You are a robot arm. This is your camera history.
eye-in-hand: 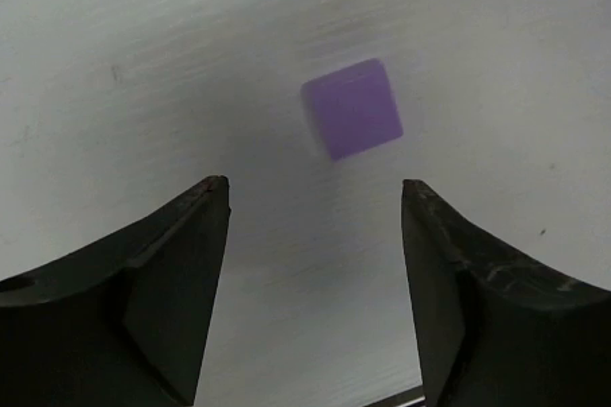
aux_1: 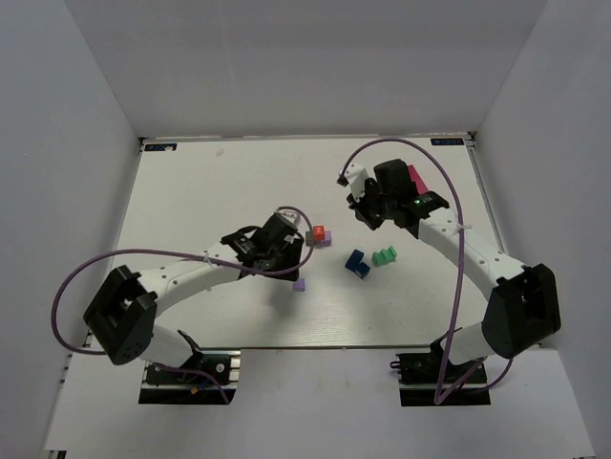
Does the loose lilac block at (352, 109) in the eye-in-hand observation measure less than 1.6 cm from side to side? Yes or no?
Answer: no
